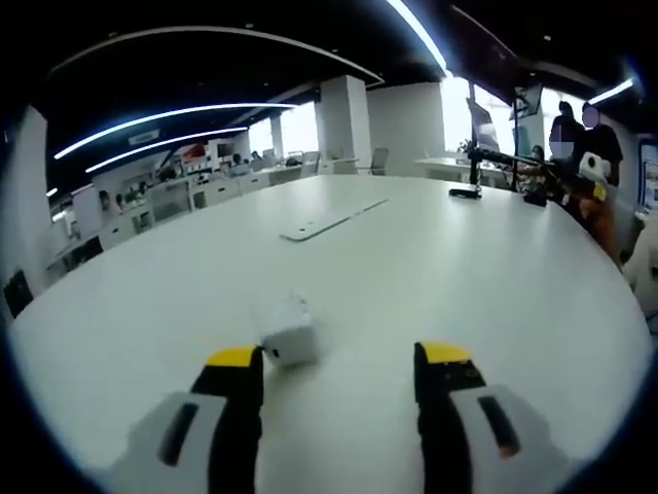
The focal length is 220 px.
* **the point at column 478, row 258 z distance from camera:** 227 millimetres.
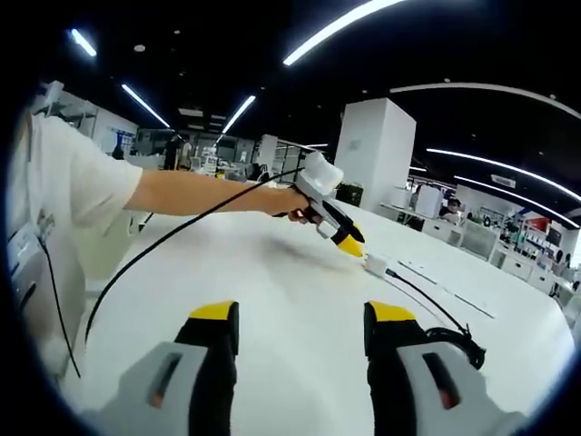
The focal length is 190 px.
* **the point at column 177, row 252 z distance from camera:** 276 millimetres.
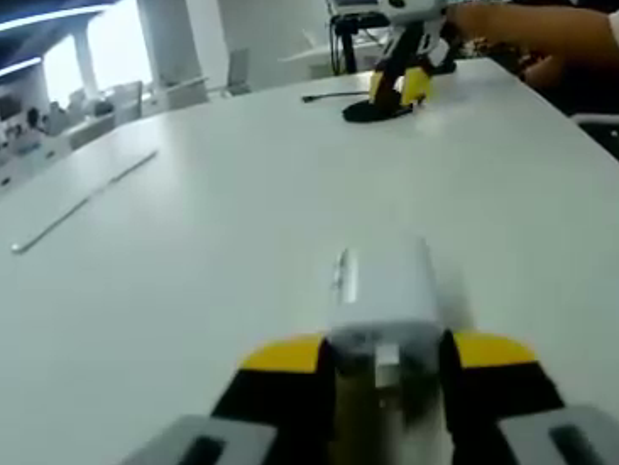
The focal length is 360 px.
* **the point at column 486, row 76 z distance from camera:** 488 millimetres.
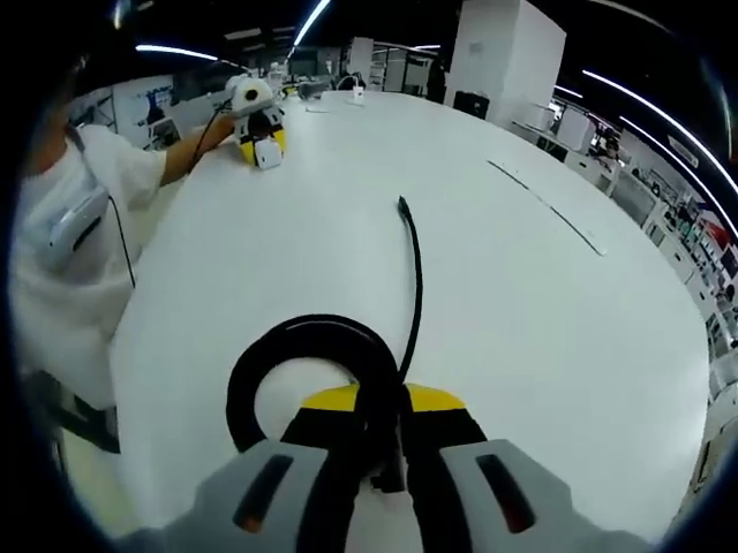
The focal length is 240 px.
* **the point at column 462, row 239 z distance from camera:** 225 millimetres.
